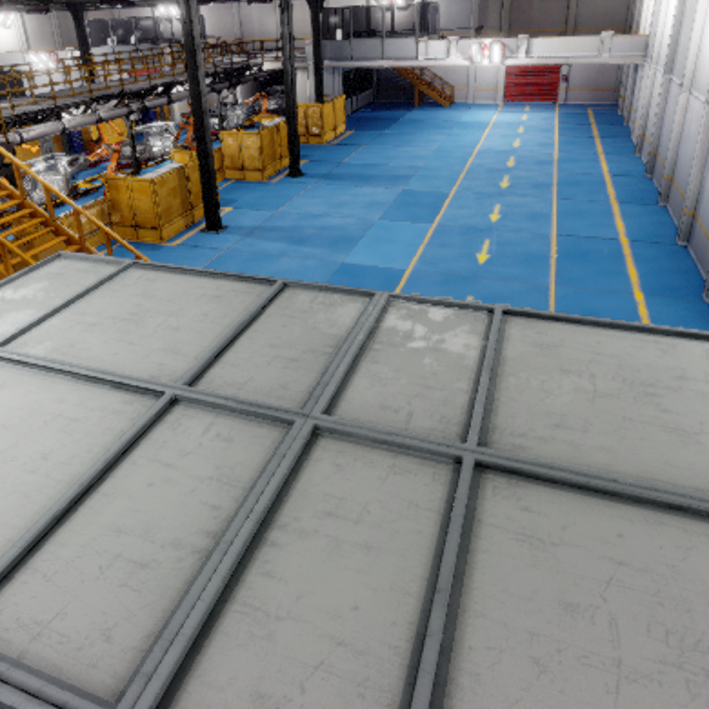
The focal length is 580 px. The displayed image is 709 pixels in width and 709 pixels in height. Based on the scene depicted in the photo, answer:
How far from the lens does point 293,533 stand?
129 inches

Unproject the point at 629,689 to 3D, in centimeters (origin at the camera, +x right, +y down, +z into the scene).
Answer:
(109, 131, 267)

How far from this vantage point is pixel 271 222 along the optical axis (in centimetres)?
2064

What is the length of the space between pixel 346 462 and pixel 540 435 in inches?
50.0

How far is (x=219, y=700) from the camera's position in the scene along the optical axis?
2.59 meters

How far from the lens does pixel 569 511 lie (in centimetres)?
343

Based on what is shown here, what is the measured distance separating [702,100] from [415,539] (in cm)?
1963

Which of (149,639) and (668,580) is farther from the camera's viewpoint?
(668,580)

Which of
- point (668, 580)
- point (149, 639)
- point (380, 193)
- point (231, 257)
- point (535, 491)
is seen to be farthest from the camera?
point (380, 193)

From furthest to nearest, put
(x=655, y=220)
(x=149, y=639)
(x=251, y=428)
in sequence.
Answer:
1. (x=655, y=220)
2. (x=251, y=428)
3. (x=149, y=639)

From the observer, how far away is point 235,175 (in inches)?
1016

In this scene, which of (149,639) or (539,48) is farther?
(539,48)

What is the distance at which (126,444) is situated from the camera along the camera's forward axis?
3.81m

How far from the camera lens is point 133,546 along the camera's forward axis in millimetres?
3206

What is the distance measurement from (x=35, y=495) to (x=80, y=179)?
27.5 meters

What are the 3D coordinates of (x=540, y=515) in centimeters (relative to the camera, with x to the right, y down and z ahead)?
(99, 83, 341)

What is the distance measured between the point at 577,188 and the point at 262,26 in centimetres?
3364

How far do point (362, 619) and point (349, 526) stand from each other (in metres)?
0.52

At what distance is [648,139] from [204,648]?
29.4 m

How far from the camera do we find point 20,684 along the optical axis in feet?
8.41

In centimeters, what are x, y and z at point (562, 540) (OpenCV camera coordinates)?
(105, 92, 327)

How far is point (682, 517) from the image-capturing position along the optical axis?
11.2ft

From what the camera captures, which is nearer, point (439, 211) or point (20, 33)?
point (439, 211)
